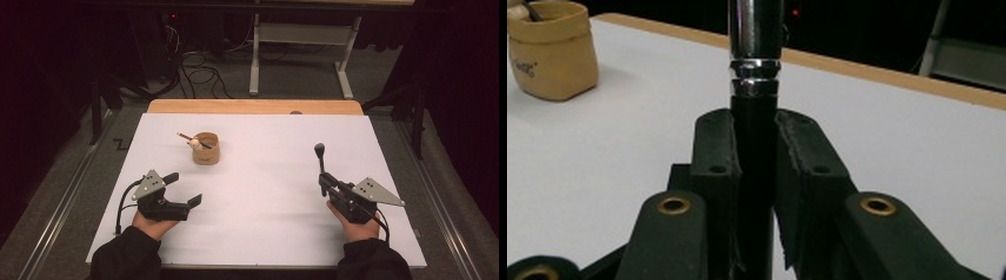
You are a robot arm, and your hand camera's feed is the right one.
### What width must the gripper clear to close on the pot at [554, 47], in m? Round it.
0.08 m

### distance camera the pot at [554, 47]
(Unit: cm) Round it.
35 cm

